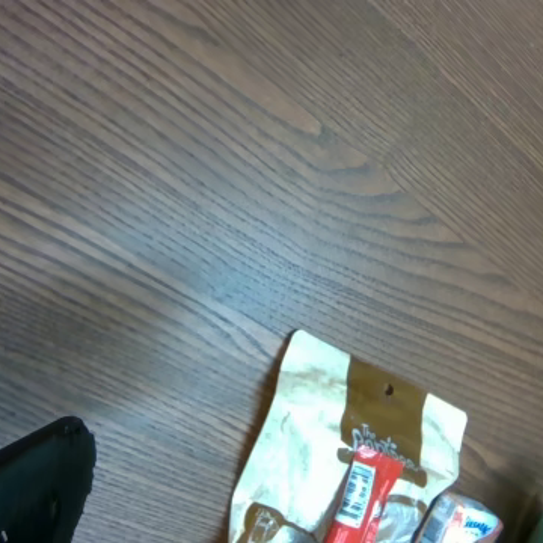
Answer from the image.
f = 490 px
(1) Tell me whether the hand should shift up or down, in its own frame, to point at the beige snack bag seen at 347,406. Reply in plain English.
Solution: In gripper coordinates, pointing straight at the beige snack bag seen at 347,406 requires the gripper to move down.
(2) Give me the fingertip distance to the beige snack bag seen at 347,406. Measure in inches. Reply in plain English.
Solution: From the fingertips, the distance to the beige snack bag seen at 347,406 comes to 7.8 in.
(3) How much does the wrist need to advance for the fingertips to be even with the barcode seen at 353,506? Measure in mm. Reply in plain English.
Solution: The approach-axis offset between the TCP and the barcode seen at 353,506 is 114 mm.
